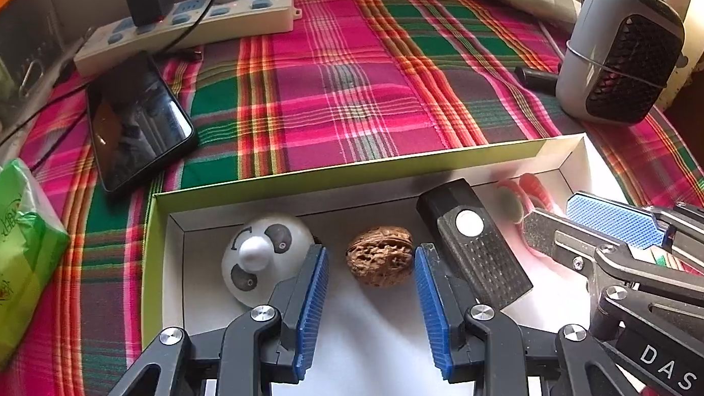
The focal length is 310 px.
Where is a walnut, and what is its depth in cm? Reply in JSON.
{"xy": [380, 256], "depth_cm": 12.1}
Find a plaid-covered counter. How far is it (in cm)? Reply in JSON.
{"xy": [361, 81], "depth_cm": 22.2}
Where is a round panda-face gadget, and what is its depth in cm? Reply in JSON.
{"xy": [257, 260], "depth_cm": 11.7}
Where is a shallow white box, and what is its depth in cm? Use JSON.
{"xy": [371, 170], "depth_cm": 13.8}
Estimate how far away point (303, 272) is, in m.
0.099
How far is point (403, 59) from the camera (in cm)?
24.7
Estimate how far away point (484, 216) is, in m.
0.138
